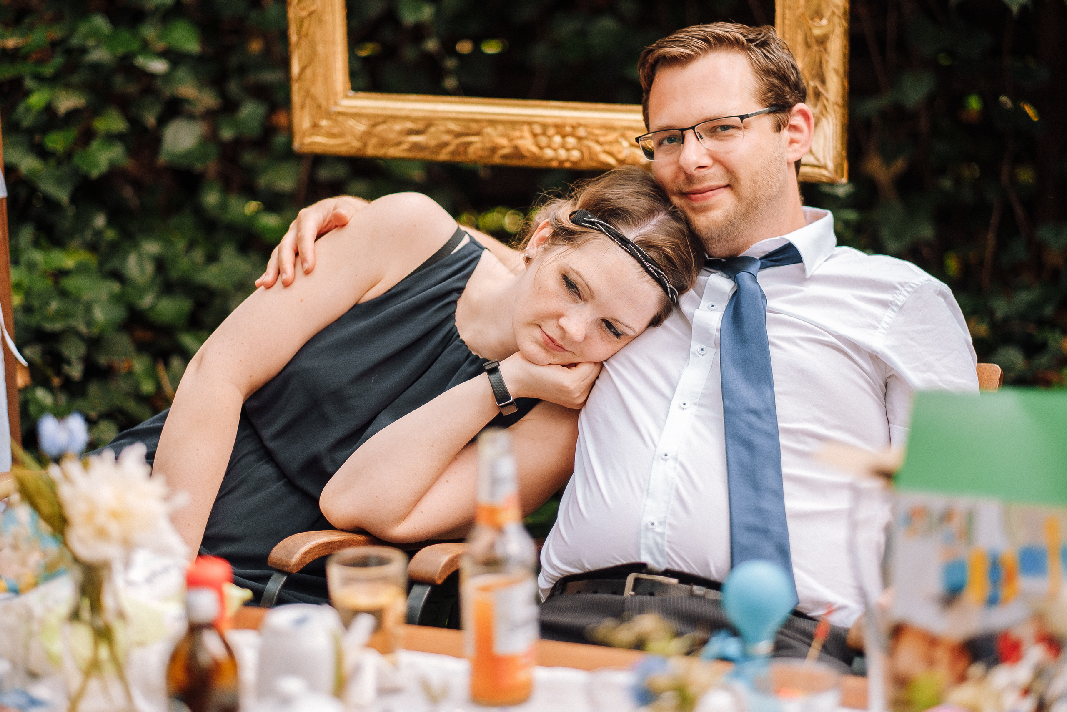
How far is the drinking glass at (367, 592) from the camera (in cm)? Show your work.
Edge pixels: (381, 546), (381, 653)
Physical size ≈ 9.7 cm
Size in the image = 653 - 546 = 107 px
Focal length ≈ 2480 px
Depth = focal length * physical size / size in the image = 2480 * 9.7 / 107 = 224.8 cm
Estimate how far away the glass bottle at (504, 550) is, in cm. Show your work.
Edge pixels: (490, 428), (504, 704)
Physical size ≈ 23.5 cm
Size in the image = sqrt((504 - 490)^2 + (704 - 428)^2) = 276 px
Depth = focal length * physical size / size in the image = 2480 * 23.5 / 276 = 211.2 cm
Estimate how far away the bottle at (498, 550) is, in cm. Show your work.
Edge pixels: (493, 429), (502, 705)
Physical size ≈ 23.5 cm
Size in the image = sqrt((502 - 493)^2 + (705 - 429)^2) = 276 px
Depth = focal length * physical size / size in the image = 2480 * 23.5 / 276 = 211.2 cm
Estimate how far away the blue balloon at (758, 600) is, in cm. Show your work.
Edge pixels: (735, 566), (773, 640)
Physical size ≈ 7.1 cm
Size in the image = sqrt((773 - 735)^2 + (640 - 566)^2) = 83 px
Depth = focal length * physical size / size in the image = 2480 * 7.1 / 83 = 212.1 cm
